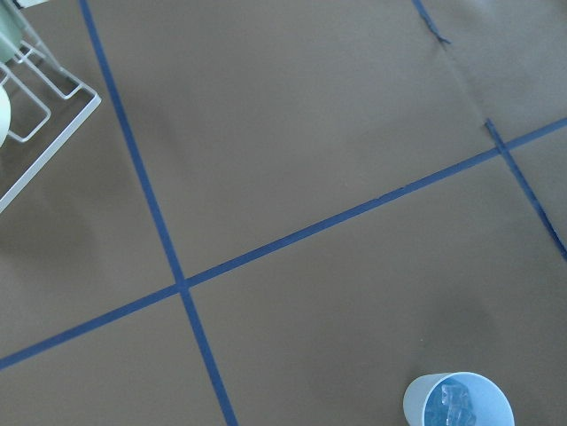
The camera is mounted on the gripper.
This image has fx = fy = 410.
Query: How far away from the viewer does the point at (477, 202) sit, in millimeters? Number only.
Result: 472
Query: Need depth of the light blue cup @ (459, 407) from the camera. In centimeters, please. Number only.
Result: 38.8
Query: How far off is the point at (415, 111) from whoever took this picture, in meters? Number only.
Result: 0.499
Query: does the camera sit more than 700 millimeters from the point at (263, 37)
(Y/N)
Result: N.
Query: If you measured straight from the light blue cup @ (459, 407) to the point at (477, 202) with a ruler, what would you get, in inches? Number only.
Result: 8.7
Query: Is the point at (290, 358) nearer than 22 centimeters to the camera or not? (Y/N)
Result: N.
